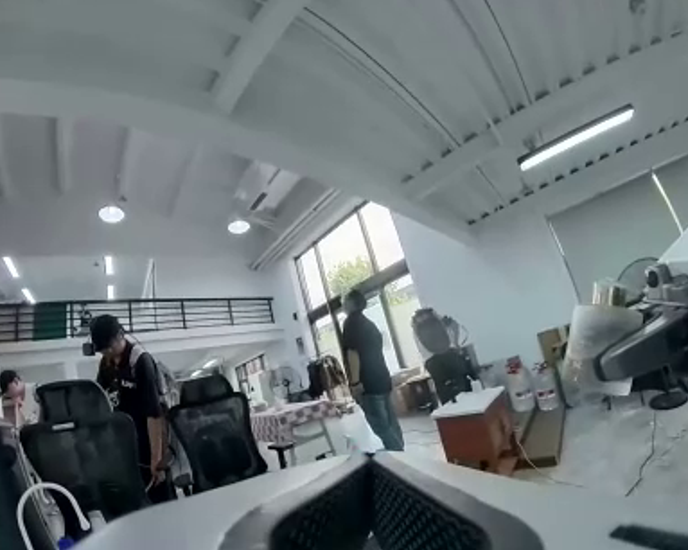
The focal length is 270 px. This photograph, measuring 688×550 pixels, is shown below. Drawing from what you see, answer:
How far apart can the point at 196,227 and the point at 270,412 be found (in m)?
6.216

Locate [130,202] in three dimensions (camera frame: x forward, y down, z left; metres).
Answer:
(5.442, -1.811, 4.861)

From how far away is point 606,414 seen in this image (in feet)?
6.570

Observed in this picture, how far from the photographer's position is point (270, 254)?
7.199m

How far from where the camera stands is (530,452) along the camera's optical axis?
5.910 feet

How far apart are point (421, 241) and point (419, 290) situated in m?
0.900

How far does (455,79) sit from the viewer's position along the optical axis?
1714 mm

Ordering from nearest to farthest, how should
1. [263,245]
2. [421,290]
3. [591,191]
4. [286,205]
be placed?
[591,191] < [421,290] < [286,205] < [263,245]

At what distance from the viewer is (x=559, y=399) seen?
266.3cm

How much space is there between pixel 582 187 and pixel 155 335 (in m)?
8.420

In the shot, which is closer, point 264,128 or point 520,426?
point 264,128

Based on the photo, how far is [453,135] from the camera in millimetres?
2278

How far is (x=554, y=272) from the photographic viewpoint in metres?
3.407

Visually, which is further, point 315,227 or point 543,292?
point 315,227

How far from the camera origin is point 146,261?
6216 millimetres

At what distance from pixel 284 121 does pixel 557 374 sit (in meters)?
4.079

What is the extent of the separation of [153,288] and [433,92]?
6.697m

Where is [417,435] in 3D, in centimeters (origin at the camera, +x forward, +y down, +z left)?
(308.7, 210.2, -96.3)

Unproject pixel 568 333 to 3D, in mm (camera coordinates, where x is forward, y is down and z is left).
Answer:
(3086, 726, -3189)

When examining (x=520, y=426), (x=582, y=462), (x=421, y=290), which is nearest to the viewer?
(x=582, y=462)

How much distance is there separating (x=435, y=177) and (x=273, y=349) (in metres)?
5.971

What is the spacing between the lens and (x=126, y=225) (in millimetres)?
5671
